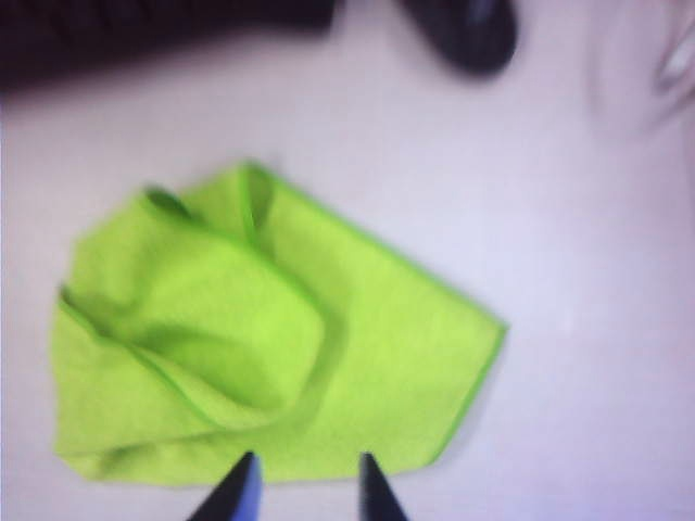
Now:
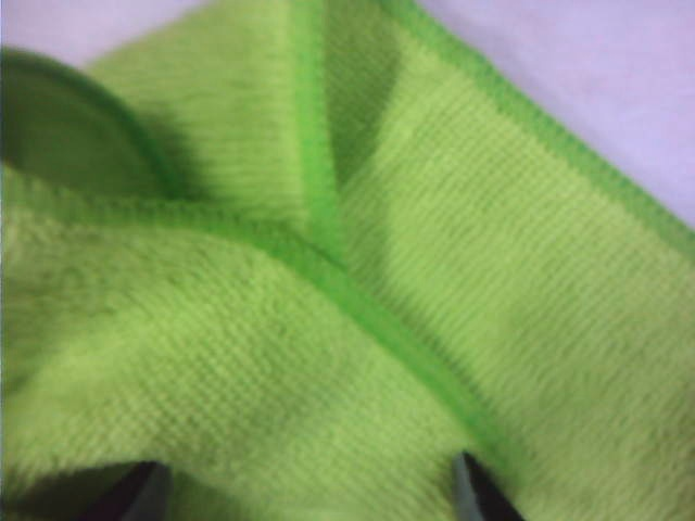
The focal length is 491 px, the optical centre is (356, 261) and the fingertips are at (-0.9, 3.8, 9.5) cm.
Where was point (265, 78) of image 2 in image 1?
[230, 196]
